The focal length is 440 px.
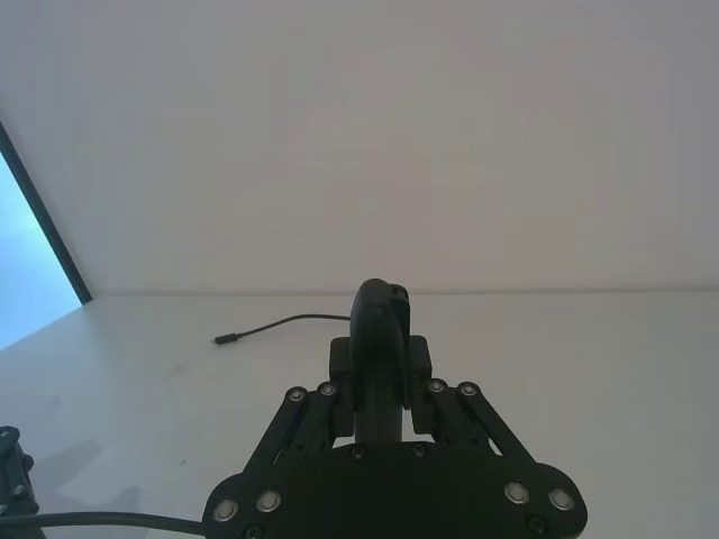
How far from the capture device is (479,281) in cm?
63.2

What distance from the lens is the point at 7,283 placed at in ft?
2.809

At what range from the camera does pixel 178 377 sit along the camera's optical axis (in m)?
0.557

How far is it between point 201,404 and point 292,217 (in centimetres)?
30.1

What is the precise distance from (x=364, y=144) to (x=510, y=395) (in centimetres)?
35.9

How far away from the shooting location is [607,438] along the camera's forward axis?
358 millimetres

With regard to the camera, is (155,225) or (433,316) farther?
(155,225)

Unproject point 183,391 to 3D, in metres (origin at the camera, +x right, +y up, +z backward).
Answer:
(-0.214, -0.147, -0.529)

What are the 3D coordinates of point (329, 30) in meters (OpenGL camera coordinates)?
(-0.039, 0.290, -0.533)

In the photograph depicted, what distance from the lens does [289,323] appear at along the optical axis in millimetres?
636

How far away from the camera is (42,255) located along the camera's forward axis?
859mm

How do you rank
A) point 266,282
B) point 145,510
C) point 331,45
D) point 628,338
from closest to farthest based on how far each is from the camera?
point 145,510 → point 628,338 → point 331,45 → point 266,282

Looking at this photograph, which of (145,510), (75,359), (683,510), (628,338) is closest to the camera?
(683,510)

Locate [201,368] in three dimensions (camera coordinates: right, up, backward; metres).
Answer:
(-0.207, -0.129, -0.568)

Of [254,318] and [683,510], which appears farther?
[254,318]

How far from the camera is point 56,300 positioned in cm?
90.4

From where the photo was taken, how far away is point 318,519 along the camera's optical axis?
99 mm

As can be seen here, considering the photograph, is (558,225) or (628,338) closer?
(628,338)

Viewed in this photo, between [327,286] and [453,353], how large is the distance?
0.903 feet

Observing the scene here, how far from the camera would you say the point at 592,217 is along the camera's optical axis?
54.4 cm

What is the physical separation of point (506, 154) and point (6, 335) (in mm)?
984

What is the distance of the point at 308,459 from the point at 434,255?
539mm

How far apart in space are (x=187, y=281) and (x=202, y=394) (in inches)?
13.15
